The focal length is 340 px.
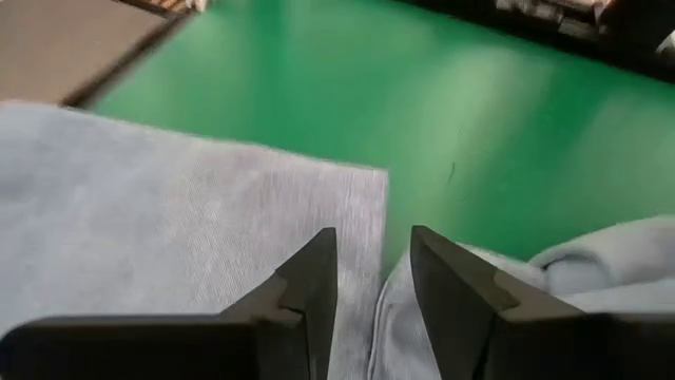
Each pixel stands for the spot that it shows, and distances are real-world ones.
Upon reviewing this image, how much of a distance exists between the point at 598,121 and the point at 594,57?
0.293ft

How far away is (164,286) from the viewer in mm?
156

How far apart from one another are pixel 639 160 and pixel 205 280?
30.8 cm

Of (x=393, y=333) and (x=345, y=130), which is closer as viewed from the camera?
(x=393, y=333)

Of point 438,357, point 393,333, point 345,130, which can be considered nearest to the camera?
point 438,357

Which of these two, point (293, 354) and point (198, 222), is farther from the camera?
point (198, 222)

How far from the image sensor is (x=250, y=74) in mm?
256

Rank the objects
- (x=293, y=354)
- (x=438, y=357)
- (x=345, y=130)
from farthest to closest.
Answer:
(x=345, y=130), (x=438, y=357), (x=293, y=354)

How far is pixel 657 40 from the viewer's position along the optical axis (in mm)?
297

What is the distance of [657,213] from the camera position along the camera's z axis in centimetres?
22.5

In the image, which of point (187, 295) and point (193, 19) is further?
point (193, 19)

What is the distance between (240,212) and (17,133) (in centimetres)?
13.1

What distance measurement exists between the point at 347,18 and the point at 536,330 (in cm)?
32.2

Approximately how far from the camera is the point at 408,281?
16.6 centimetres

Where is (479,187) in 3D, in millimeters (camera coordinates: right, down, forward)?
(91, -3, 220)

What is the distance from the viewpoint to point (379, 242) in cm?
18.3

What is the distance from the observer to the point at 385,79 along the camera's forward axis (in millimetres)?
271

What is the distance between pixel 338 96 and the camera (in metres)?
0.253

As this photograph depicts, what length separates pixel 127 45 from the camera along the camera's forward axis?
25.8 centimetres

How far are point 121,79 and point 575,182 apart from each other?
1.057 ft

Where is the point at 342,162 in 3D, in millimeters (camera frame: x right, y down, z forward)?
(2, -19, 218)

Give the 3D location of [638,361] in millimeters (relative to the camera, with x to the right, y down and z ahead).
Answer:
(32, 18, 36)

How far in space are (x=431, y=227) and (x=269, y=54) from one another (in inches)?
7.30
